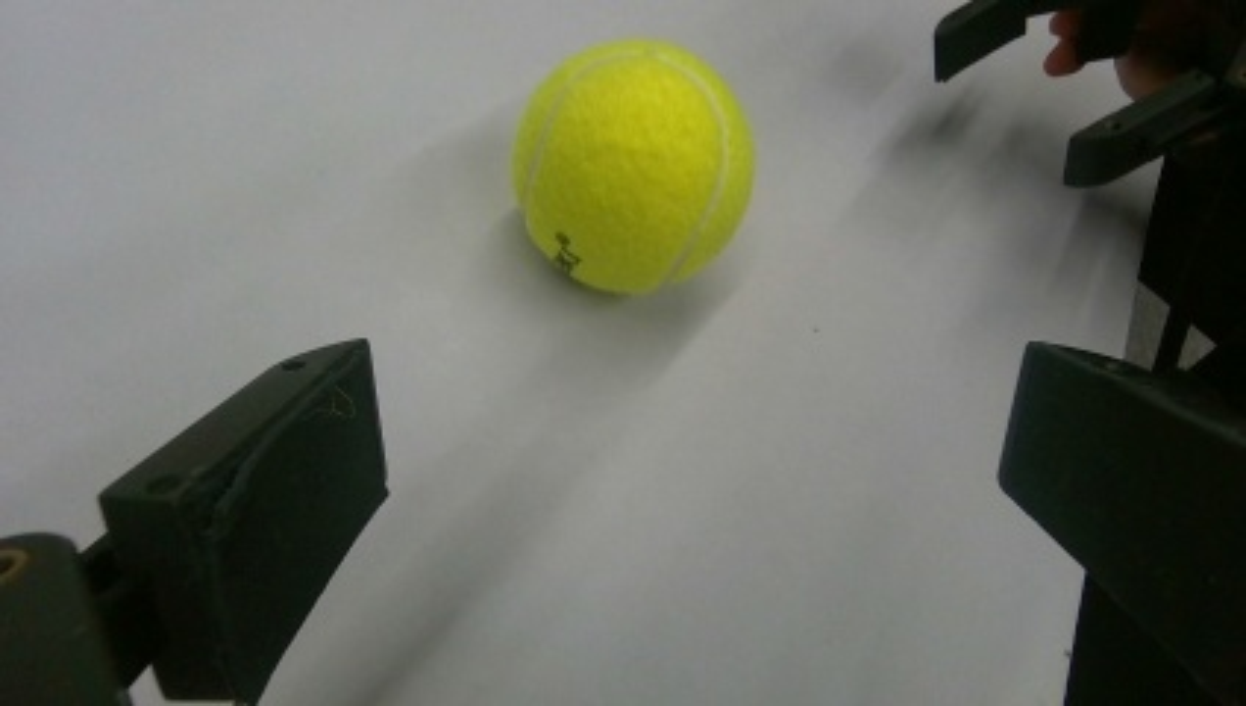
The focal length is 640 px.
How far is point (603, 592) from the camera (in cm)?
15.4
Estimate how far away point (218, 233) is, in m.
0.167
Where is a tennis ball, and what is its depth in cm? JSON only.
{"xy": [633, 142], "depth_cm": 14.4}
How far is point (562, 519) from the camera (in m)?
0.159
